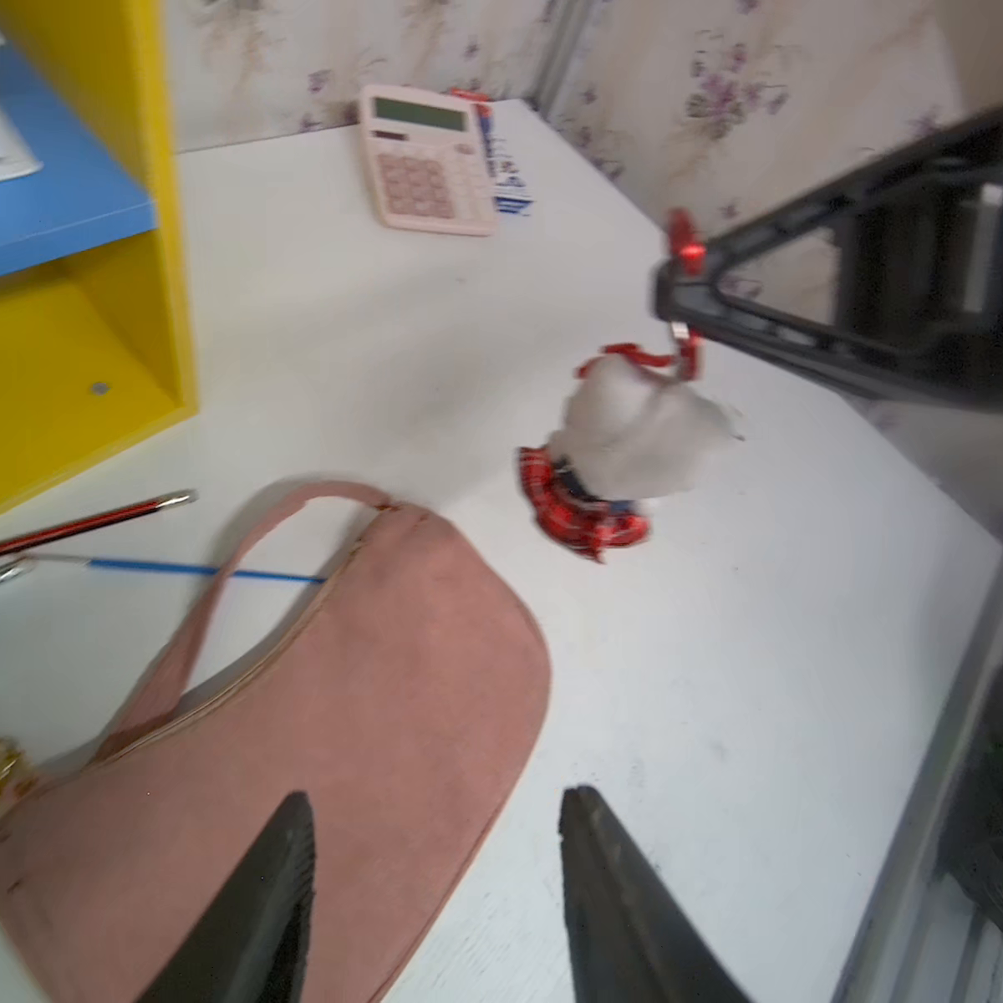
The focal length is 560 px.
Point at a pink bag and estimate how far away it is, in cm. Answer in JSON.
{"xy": [384, 715], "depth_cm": 28.2}
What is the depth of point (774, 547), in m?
0.452
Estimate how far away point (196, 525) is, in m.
0.325
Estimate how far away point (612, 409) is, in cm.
19.3
